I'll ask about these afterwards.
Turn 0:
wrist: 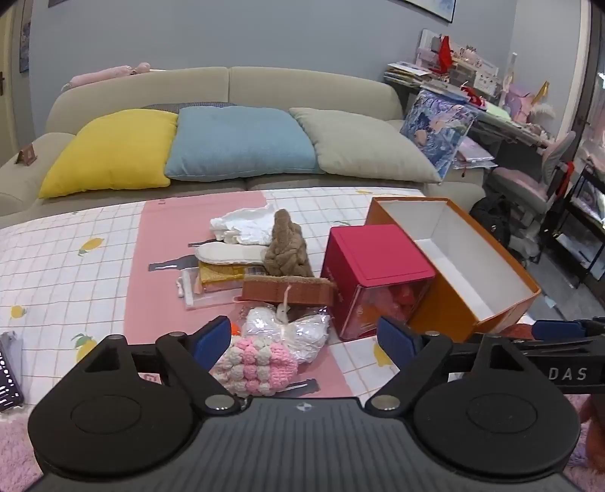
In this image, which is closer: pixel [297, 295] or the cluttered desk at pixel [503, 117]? The closer one is pixel [297, 295].
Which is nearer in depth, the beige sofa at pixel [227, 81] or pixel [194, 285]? That's pixel [194, 285].
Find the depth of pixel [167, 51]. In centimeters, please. Pixel [167, 51] sits about 103 cm away.
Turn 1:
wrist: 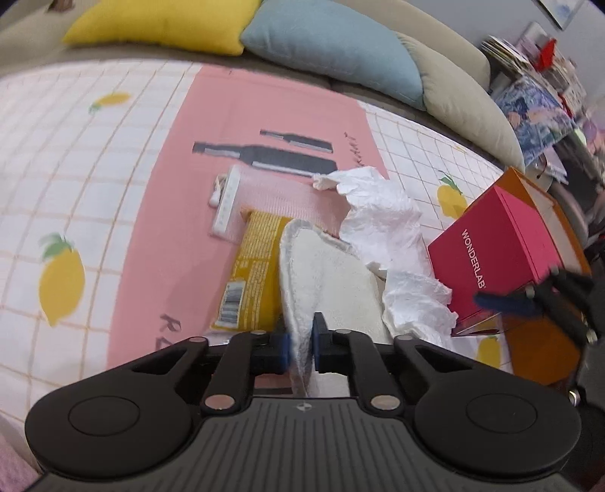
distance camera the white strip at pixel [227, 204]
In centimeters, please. The depth is 25 cm.
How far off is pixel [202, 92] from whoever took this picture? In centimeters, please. Its depth is about 34 cm.
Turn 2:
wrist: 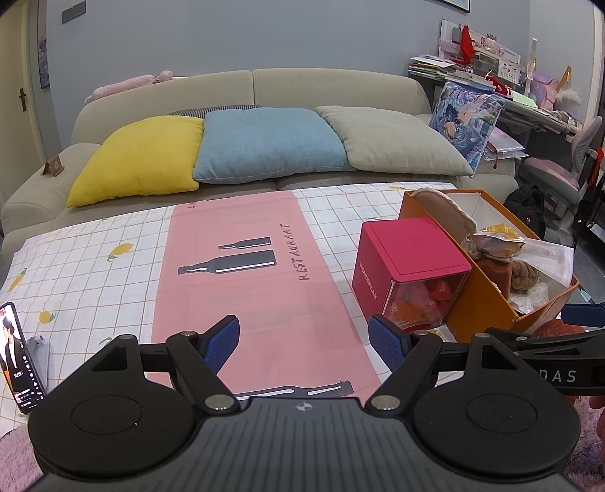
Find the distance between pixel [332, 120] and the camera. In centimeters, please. Around 84 cm.
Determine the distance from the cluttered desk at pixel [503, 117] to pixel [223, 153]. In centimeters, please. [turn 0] Approximately 151 cm.
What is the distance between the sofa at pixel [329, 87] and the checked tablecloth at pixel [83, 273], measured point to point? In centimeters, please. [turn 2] It comes to 129 cm.
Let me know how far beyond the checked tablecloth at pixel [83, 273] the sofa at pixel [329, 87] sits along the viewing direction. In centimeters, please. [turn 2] By about 77 cm.
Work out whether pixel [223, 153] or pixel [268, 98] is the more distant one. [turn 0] That would be pixel [268, 98].
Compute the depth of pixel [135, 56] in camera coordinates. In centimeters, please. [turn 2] Estimated at 100 cm.
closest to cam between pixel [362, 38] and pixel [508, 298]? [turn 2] Pixel [508, 298], it seems.
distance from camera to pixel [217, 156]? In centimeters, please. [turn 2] Roughly 66 cm from the viewpoint.
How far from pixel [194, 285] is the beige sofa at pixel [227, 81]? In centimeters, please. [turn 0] About 112 cm.
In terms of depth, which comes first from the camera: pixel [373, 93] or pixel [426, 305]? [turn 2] Going with pixel [426, 305].
